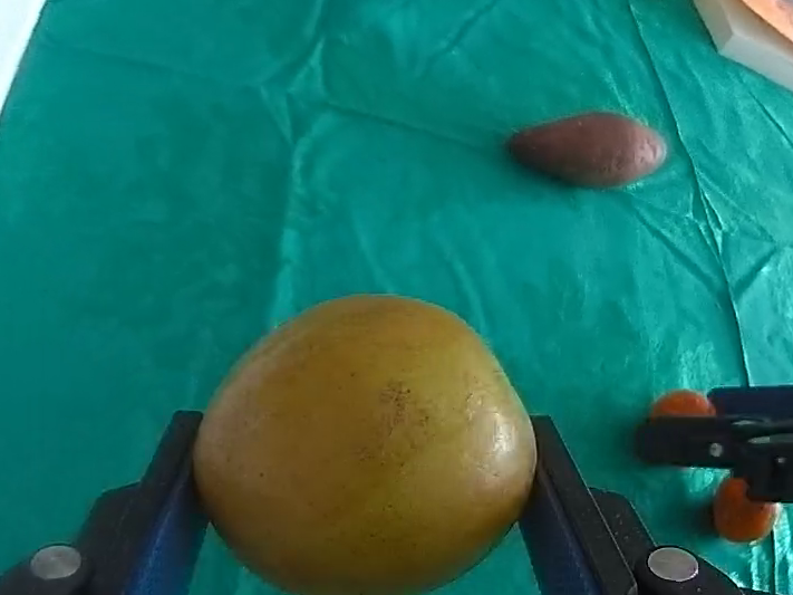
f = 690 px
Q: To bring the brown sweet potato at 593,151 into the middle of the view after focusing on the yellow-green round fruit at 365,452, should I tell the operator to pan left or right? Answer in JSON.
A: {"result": "right"}
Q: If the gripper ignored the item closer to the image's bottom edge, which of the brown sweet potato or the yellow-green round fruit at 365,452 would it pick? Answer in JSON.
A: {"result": "the brown sweet potato"}
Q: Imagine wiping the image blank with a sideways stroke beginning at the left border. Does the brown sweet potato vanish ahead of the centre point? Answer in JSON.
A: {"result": "no"}
